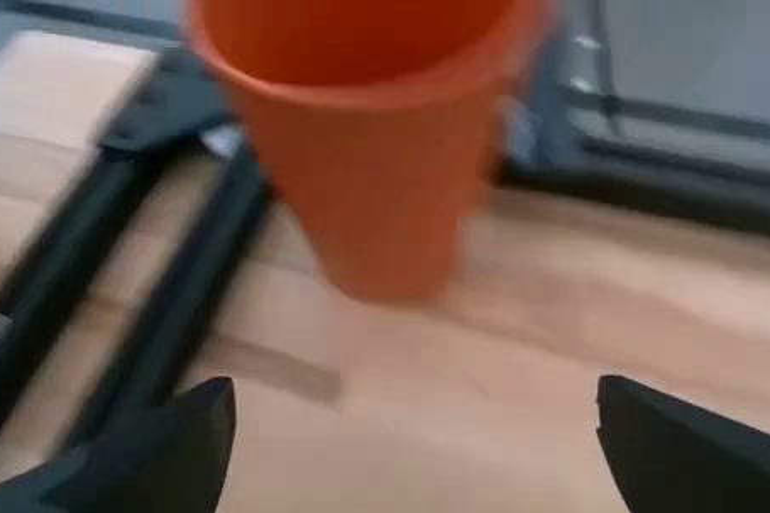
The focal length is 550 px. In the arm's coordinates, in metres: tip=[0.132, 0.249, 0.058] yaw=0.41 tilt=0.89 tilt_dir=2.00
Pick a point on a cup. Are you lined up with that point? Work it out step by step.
Cup: pixel (369, 137)
Going straight down, the gripper lands at: (411, 489)
Error right in the picture ≈ -0.010 m
Error up in the picture ≈ 0.050 m
Picture right, in the arm's axes = (cos(yaw), sin(yaw)) = (cos(0.41), sin(0.41)) = (0.917, 0.399)
Picture up, in the arm's axes = (-sin(yaw), cos(yaw)) = (-0.399, 0.917)
Move = error right × picture right + error up × picture up = -0.010 × (0.917, 0.399) + 0.050 × (-0.399, 0.917) = (-0.029, 0.042) m
New position = tip + move = (0.132, 0.249) + (-0.029, 0.042) = (0.103, 0.291) m
Length of the move = √((-0.029)² + 0.042²) = 0.051 m
Lined up (within 0.02 m)? 0.051 ≥ 0.02, so no
